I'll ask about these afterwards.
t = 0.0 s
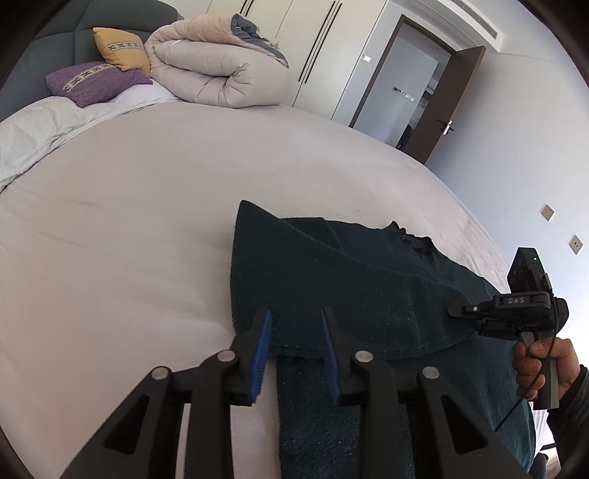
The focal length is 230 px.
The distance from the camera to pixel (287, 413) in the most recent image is 5 inches.
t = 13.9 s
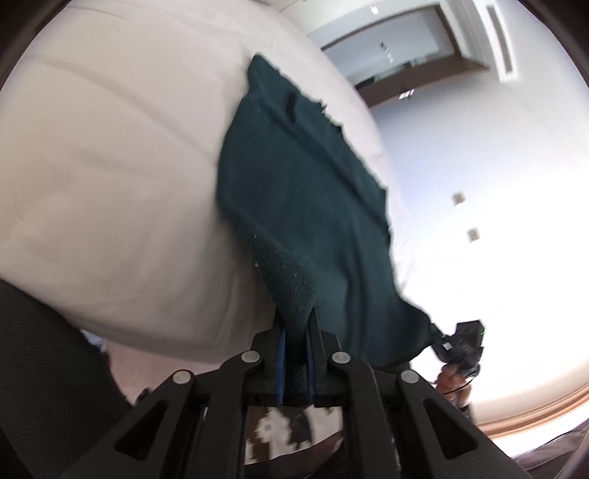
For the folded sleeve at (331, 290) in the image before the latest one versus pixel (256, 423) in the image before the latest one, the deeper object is the folded sleeve at (331, 290) in the image before the latest one.
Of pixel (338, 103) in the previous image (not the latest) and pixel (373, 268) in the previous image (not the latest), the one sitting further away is pixel (338, 103) in the previous image (not the latest).
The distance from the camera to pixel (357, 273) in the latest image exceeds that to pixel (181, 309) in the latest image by 7 inches.
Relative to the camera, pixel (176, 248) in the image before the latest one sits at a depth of 7 inches.
